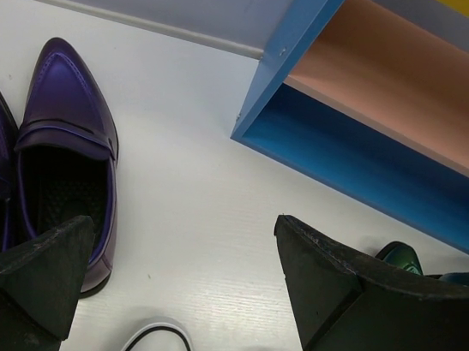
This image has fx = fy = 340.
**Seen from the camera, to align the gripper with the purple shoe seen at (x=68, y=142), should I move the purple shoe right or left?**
right

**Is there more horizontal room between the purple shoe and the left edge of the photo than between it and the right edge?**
no

